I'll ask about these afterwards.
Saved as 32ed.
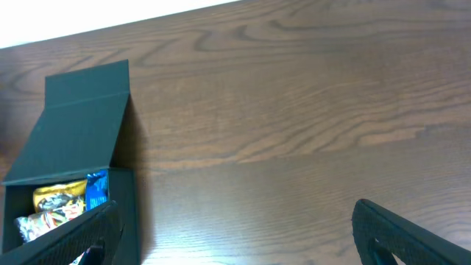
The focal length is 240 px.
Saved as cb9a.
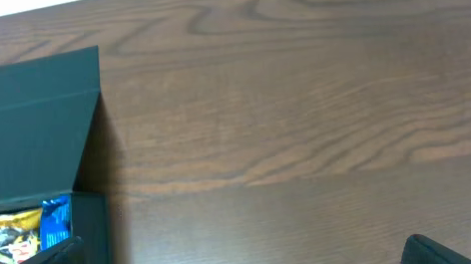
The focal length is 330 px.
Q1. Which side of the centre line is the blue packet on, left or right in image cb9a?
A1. Left.

